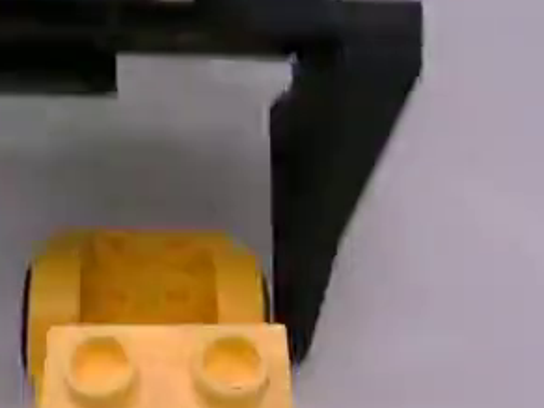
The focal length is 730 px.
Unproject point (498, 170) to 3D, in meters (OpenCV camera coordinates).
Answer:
(0.077, -0.011, 0.266)

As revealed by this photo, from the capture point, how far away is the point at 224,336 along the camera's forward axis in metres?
0.094

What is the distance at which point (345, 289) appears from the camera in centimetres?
22.1

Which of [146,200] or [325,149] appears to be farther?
[146,200]

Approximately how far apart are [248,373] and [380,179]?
16.6 centimetres

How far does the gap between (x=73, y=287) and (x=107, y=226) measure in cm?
5.9

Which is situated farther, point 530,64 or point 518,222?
point 530,64

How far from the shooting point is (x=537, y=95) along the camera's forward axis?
0.297m

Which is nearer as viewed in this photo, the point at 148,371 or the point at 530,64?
the point at 148,371

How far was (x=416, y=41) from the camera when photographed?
16.4 centimetres

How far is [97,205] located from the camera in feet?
0.728

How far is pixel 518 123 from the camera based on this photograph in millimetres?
285

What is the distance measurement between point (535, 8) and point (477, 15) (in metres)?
0.030

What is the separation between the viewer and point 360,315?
216mm

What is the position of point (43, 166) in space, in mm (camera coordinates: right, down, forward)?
(-73, -12, 227)

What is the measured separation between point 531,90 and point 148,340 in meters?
0.244

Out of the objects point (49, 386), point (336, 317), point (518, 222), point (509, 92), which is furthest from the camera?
point (509, 92)

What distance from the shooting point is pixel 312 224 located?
172 mm

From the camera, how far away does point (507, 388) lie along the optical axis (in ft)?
0.694

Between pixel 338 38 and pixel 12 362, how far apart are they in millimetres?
114

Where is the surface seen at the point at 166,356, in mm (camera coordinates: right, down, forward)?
(-14, 20, 92)

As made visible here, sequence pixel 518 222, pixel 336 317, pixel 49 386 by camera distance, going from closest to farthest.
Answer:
pixel 49 386
pixel 336 317
pixel 518 222
